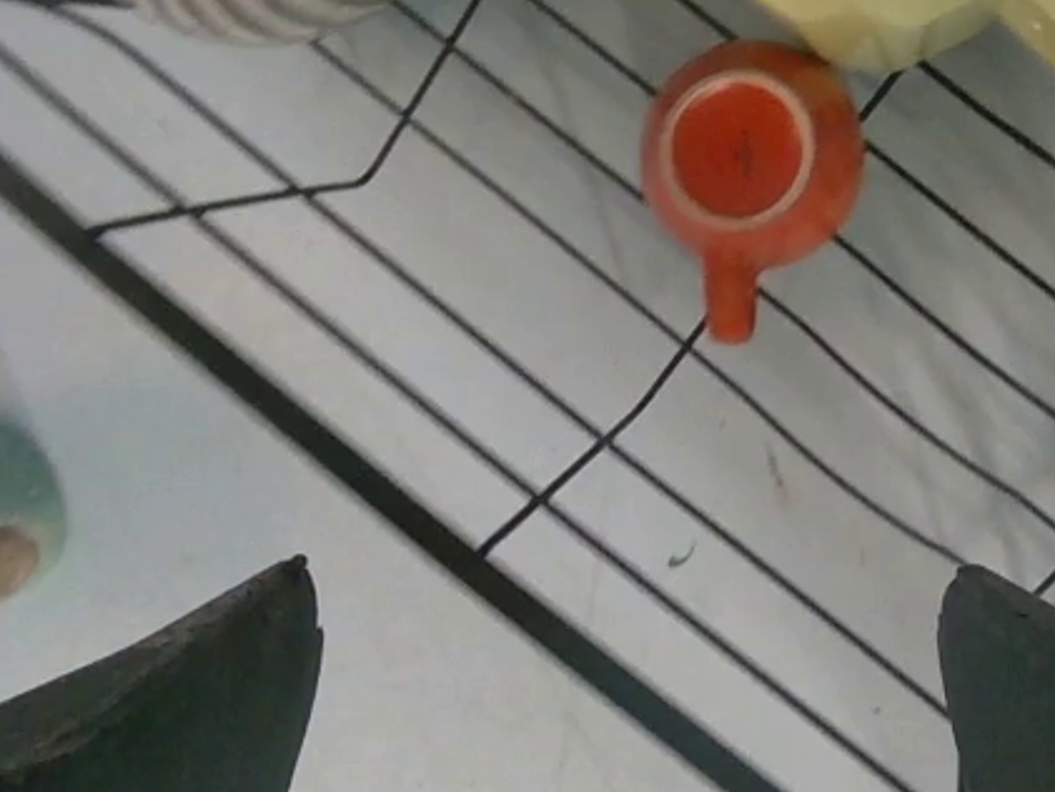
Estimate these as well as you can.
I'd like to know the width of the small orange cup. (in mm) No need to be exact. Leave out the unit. 59
